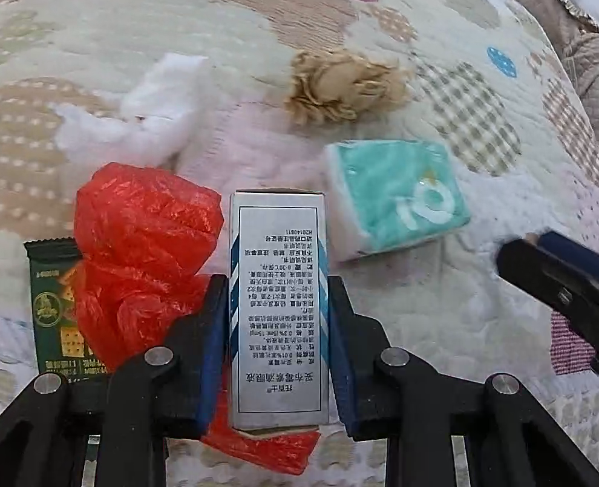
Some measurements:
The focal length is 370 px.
Please tell me the depth of the dark green snack wrapper @ column 54, row 305 as seen from the camera. Round it. Maybe 13 centimeters.
Please tell me the depth of the white tissue wad @ column 153, row 112 as seen from the camera. Round it. Maybe 15 centimeters.
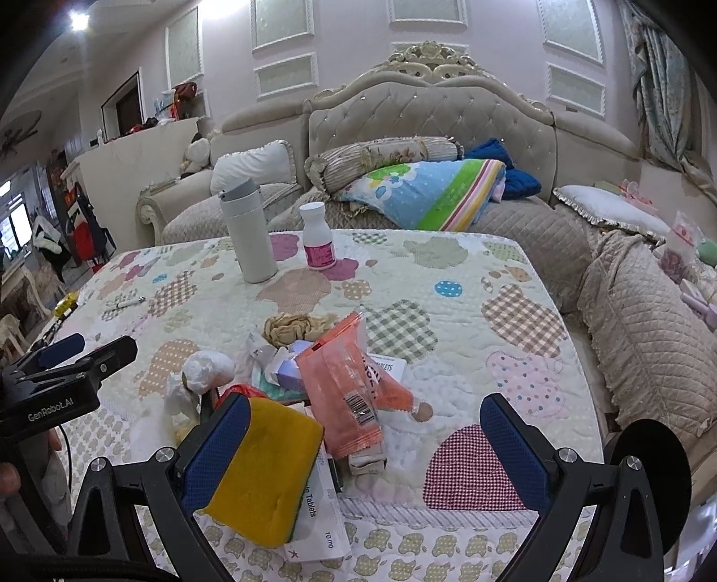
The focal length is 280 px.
Please tell me the depth of the beige crumpled wad @ column 291, row 327 as seen from the camera. Round it. Maybe 30 centimeters.
Please tell me the depth of the yellow sponge @ column 269, row 466 as seen from the camera. Round it. Maybe 15 centimeters.
